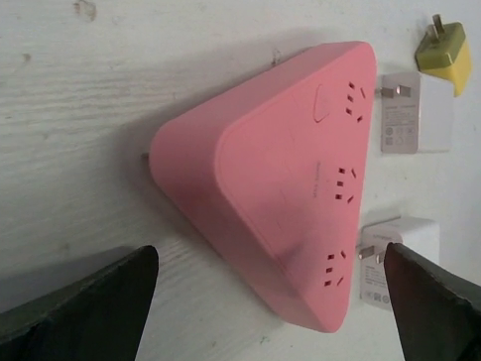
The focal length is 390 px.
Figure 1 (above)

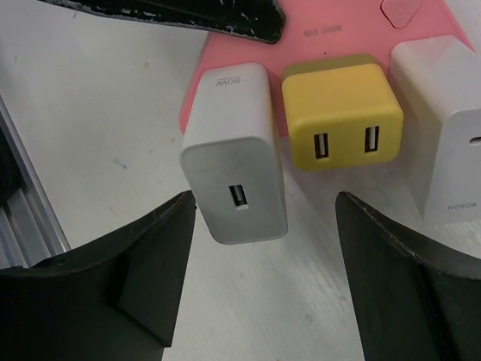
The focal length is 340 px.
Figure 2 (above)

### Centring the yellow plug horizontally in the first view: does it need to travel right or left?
Left.

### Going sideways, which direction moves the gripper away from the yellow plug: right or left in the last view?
Left.

